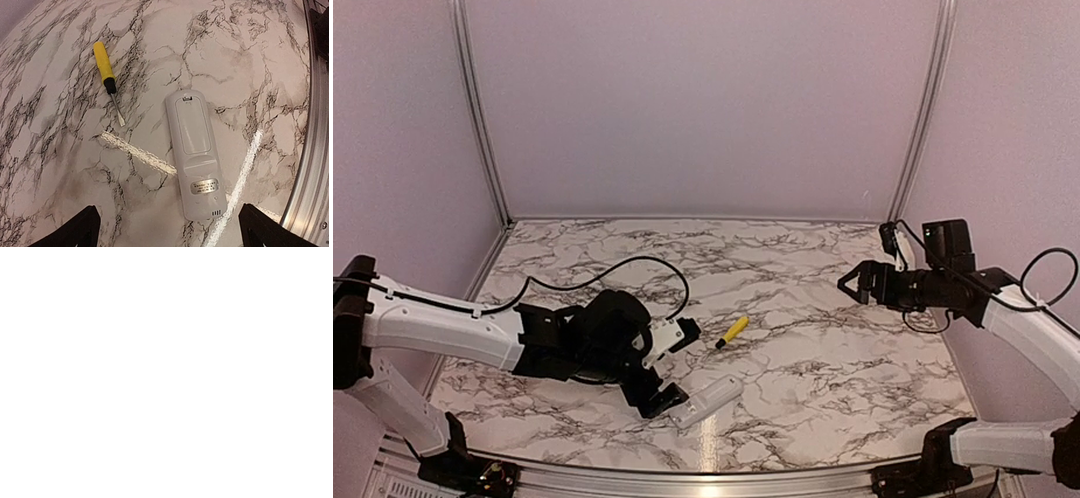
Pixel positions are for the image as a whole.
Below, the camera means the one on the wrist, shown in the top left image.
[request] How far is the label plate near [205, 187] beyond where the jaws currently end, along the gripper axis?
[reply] about 0.057 m
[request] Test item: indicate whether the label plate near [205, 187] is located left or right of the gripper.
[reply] right
